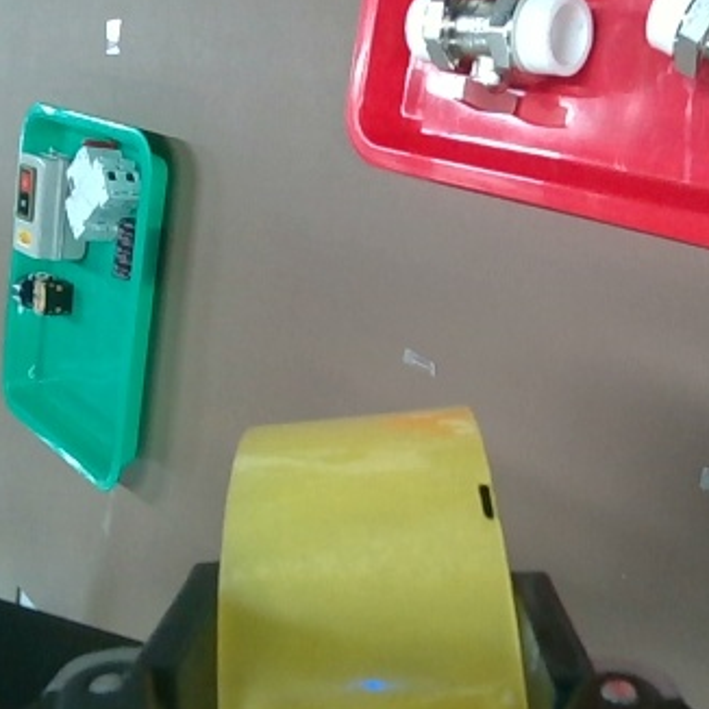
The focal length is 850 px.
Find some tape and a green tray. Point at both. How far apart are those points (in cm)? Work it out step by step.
Tape: at (370, 660), depth ~ 13.5 cm
Green tray: at (75, 368), depth ~ 85.5 cm
Offset in the image plane ~ 35.7 cm
Depth offset = 85.5 - 13.5 = 72.0 cm
Straight-line distance = sqrt(offset in the image plane**2 + depth offset**2) = sqrt(35.7**2 + 72.0**2) = 80.4 cm
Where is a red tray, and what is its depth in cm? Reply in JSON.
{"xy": [631, 144], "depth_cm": 42.9}
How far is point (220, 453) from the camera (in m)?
0.69
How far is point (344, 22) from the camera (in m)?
0.57
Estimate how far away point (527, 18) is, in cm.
41.7
